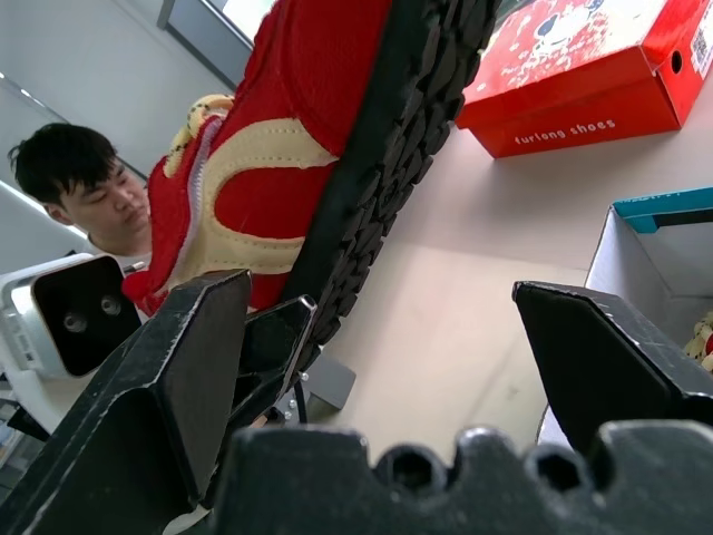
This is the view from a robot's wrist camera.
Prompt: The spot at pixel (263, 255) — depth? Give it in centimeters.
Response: 12.8cm

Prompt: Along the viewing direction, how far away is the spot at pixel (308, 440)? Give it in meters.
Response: 0.049m

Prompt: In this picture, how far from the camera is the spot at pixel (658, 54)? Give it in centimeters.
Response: 30.7cm

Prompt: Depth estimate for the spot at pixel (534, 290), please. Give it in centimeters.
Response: 9.5cm

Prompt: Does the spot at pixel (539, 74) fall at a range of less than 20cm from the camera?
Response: nope

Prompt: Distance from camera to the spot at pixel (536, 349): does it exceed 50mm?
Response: yep

